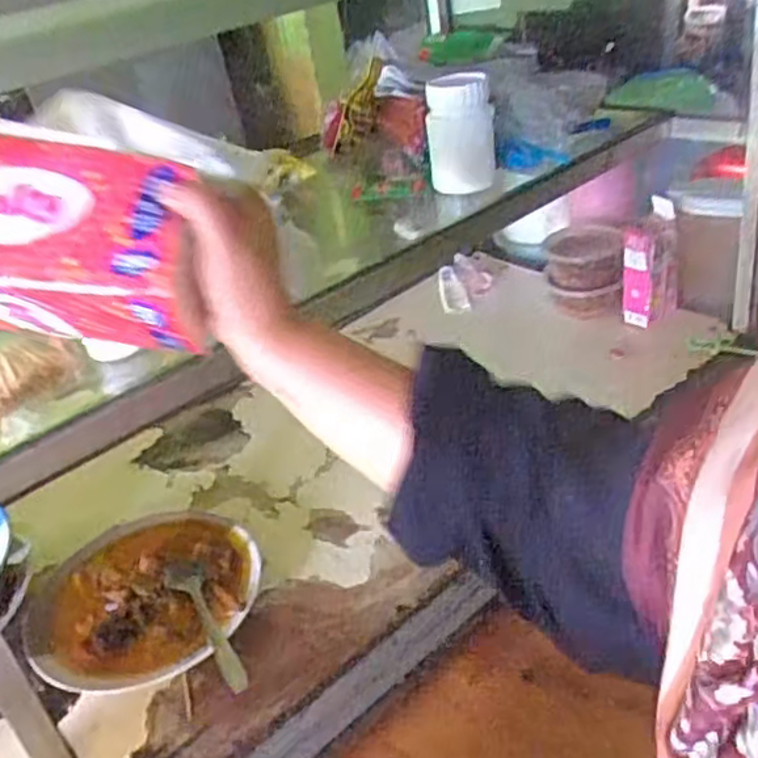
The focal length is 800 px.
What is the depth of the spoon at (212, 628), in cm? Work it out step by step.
Opposite edges: (171, 564), (247, 686)
Real size across the line of sight ≈ 12.0 cm
Size in the image = √((247 − 171)² + (686 − 564)²) = 144 px
Distance = focal length × real size / size in the image = 800 × 12.0 / 144 = 66.7 cm
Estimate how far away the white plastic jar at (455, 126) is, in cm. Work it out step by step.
Opposite edges: (458, 72), (462, 195)
Real size across the line of sight ≈ 12.0 cm
Size in the image = √((462 − 458)² + (195 − 72)²) = 123 px
Distance = focal length × real size / size in the image = 800 × 12.0 / 123 = 78.0 cm
